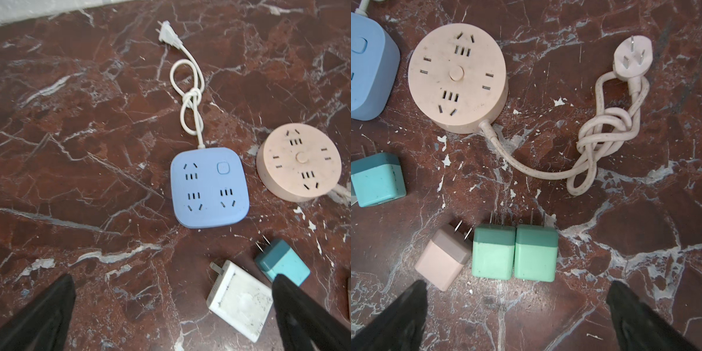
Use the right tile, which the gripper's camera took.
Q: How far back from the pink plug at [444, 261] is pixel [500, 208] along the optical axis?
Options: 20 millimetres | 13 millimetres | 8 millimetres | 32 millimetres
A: 32 millimetres
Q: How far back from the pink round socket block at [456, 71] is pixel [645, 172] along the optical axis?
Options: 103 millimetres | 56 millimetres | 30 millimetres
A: 30 millimetres
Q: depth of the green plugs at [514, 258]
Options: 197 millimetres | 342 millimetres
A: 197 millimetres
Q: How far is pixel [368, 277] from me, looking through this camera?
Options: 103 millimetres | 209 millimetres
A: 209 millimetres
